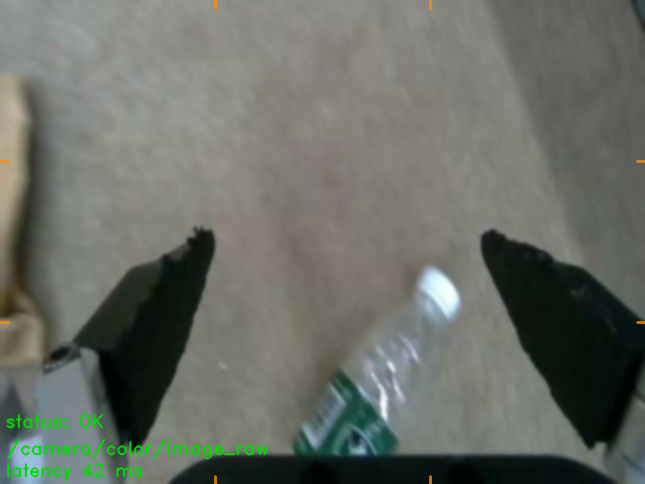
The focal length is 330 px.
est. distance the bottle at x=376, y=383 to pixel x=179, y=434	168mm
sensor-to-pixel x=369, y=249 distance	280mm
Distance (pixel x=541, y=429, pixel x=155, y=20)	430mm
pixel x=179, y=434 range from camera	272mm
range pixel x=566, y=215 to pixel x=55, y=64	464mm
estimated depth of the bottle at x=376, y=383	258mm
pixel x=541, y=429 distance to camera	270mm
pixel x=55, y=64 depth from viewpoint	293mm
